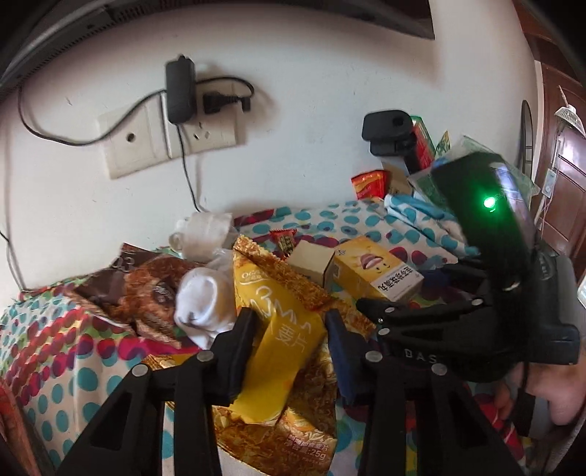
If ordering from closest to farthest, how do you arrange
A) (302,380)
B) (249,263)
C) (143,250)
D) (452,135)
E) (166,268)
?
(302,380) < (249,263) < (166,268) < (143,250) < (452,135)

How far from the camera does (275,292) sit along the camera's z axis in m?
0.110

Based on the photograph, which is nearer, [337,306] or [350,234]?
[337,306]

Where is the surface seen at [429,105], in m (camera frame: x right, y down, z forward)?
(0.297, -0.312, 0.332)

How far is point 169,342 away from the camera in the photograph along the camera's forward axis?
0.422 ft

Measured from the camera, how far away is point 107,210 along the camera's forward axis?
221mm

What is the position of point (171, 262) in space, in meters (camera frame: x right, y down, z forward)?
(-0.099, 0.009, 0.171)

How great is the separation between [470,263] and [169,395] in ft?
0.739

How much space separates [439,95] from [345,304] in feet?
1.722

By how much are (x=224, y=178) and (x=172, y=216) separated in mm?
87

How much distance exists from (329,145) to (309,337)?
297 mm

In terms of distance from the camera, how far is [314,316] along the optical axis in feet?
0.364

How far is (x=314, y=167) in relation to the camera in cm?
32.3

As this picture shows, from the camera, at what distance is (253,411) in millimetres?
76

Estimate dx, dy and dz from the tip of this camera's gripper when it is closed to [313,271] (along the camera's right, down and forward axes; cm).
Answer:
(1.6, -2.2, 1.5)

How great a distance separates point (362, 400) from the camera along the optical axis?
0.203ft

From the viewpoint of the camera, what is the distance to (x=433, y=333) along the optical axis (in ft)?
0.320

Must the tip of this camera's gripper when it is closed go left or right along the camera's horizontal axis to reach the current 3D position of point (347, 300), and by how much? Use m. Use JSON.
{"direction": "right", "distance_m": 0.054}

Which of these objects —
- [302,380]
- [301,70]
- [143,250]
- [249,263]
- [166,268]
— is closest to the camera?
[302,380]

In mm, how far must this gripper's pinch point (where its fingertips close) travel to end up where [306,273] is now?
30

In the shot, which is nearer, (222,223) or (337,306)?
(337,306)

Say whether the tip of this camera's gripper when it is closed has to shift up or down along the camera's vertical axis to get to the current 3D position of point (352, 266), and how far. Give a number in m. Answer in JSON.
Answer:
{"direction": "up", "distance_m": 0.023}

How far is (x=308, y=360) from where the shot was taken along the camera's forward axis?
96mm

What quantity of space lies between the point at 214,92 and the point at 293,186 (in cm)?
18.0

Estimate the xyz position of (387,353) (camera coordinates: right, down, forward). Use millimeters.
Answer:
(58, 60, 114)

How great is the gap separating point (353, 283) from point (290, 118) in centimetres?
22.7
